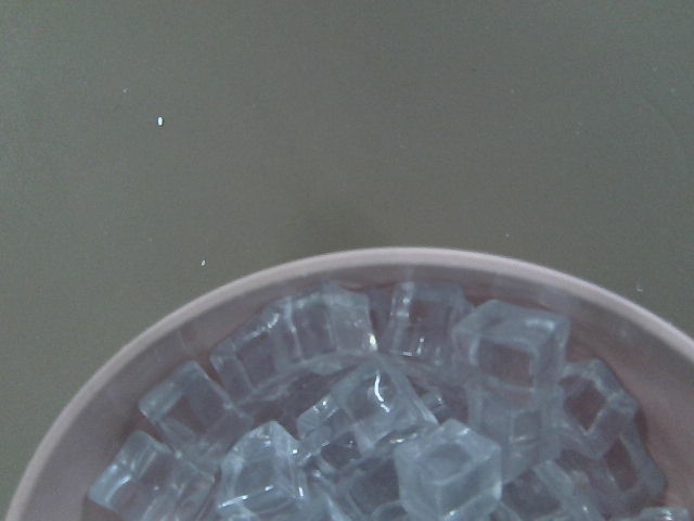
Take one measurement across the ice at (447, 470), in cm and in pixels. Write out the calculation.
Actual span ≈ 2.8 cm
Edge pixels: (397, 470), (500, 470)
Span in the image = 500 − 397 = 103 px
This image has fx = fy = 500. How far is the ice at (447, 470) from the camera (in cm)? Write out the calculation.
Depth = focal length × actual span / span in the image = 500 × 2.8 / 103 = 13.6 cm
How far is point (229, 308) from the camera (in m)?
0.123
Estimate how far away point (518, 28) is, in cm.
19.5
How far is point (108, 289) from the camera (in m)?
0.212
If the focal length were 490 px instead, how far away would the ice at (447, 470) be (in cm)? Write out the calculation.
Depth = focal length × actual span / span in the image = 490 × 2.8 / 103 = 13.3 cm
